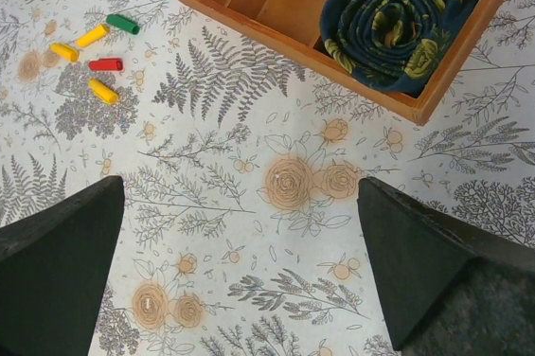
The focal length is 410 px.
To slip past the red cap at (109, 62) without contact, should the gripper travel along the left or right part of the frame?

Right.

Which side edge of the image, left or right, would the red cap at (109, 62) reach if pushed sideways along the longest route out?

Right.

